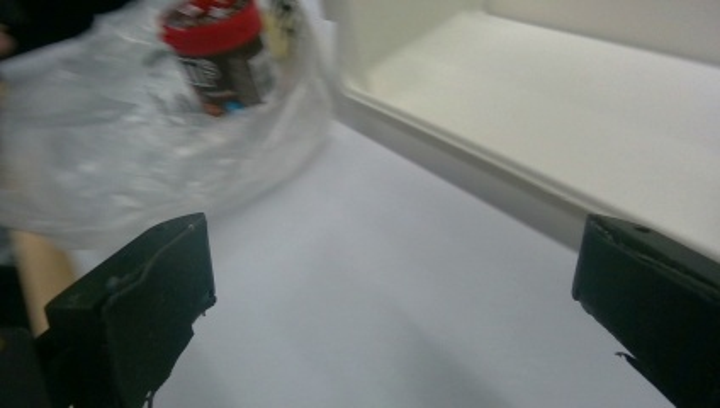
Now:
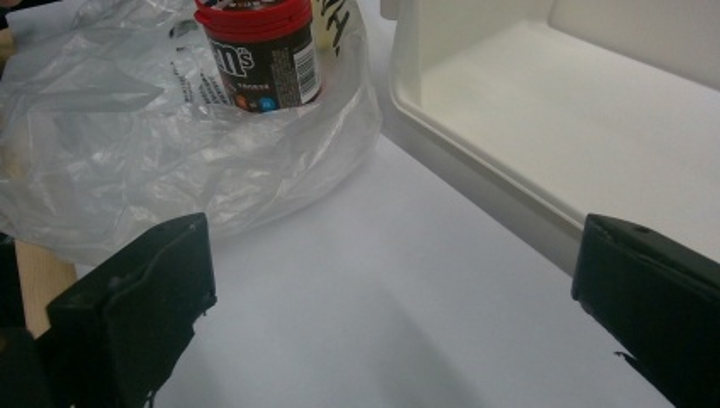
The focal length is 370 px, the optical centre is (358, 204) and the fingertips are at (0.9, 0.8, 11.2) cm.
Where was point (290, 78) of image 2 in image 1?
[248, 81]
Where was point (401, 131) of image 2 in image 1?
[353, 115]
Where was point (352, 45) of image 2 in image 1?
[300, 46]
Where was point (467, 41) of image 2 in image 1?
[412, 34]
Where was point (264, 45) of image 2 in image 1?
[222, 55]
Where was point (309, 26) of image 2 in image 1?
[260, 35]
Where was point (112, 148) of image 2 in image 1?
[96, 157]
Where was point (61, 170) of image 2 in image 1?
[53, 180]
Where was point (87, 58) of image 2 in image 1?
[69, 87]
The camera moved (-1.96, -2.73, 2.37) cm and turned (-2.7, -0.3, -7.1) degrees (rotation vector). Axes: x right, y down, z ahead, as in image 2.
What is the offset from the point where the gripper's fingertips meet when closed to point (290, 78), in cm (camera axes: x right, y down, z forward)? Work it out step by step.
In image 1: (248, 81)
Lens distortion: small
With the camera's turn undone = (248, 81) rotated by (2.7, 0.3, 7.1) degrees = (266, 49)
Disparity in y = 49 − 78 = -29 px
Pixels from centre = 49 − 204 = -155 px
Depth = (focal length × move down − pixels from centre × move ahead) / disparity = (370 × (-2.73) − (-155) × 2.37) / (-29) = (-1010.1 − (-367.35)) / (-29) = -642.75 / (-29) = 22.2 cm
Right of the camera = (x − centre x) × depth / focal length = (290 − 358) × 22.2 / 370 = -4.1 cm
Down from the camera = (y − centre y) × depth / focal length = (78 − 204) × 22.2 / 370 = -7.6 cm
Offset = (right, down, depth) − fingertips = (-4.1, -7.6, 22.2) − (0.9, 0.8, 11.2) = (-5.0, -8.4, 11.0) cm
Between the fingers? no
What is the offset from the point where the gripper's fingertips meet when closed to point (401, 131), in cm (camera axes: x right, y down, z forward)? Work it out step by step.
In image 1: (353, 115)
Lens distortion: small
With the camera's turn undone = (353, 115) rotated by (2.7, 0.3, 7.1) degrees = (367, 97)
Disparity in x = 367 − 401 = -34 px
Pixels from centre = 367 − 358 = 9 px
Depth = (focal length × move right − pixels from centre × move ahead) / disparity = (370 × (-1.96) − 9 × 2.37) / (-34) = (-725.2 − 21.33) / (-34) = -746.53 / (-34) = 22.0 cm
Right of the camera = (x − centre x) × depth / focal length = (401 − 358) × 22.0 / 370 = 2.6 cm
Down from the camera = (y − centre y) × depth / focal length = (131 − 204) × 22.0 / 370 = -4.3 cm
Offset = (right, down, depth) − fingertips = (2.6, -4.3, 22.0) − (0.9, 0.8, 11.2) = (1.7, -5.1, 10.8) cm
Between the fingers? no
